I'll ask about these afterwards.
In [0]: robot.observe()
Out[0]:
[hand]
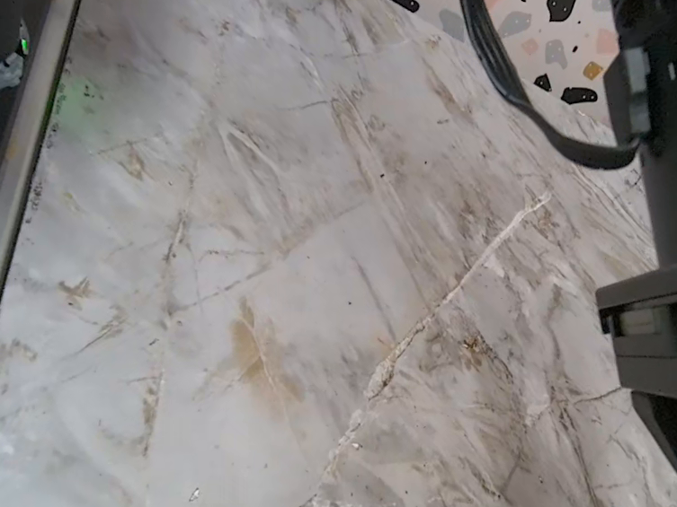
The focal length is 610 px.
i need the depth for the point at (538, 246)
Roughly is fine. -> Around 48 centimeters.
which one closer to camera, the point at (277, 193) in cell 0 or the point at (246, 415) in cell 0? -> I'd say the point at (246, 415) in cell 0.
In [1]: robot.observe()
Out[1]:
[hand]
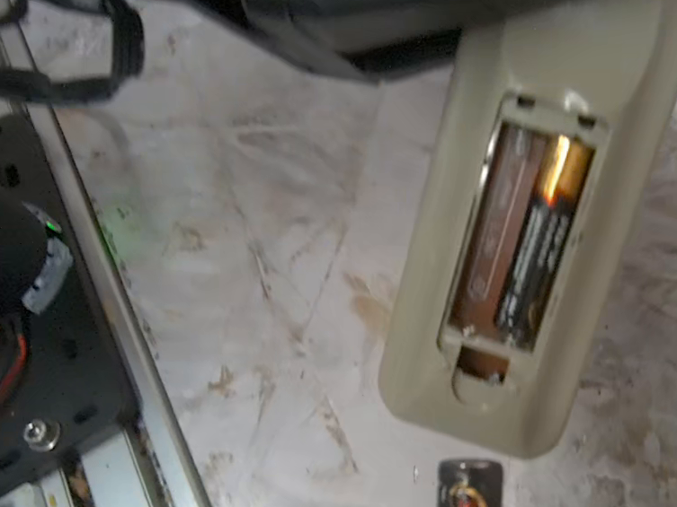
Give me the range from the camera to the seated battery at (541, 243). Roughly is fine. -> It's roughly 13 centimeters from the lens.
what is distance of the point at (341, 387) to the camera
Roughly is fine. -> Looks like 27 centimeters.
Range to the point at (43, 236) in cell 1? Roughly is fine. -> It's roughly 33 centimeters from the lens.
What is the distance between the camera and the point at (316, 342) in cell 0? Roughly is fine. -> Somewhere near 33 centimeters.
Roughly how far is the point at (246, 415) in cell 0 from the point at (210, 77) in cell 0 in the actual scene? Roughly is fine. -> I get 21 centimeters.
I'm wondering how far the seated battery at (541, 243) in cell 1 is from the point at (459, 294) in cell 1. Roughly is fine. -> Approximately 2 centimeters.
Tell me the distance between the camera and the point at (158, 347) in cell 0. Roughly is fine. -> 29 centimeters.
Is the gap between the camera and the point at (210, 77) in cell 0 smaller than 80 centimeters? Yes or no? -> yes
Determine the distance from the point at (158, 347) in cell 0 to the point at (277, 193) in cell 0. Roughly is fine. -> ~12 centimeters
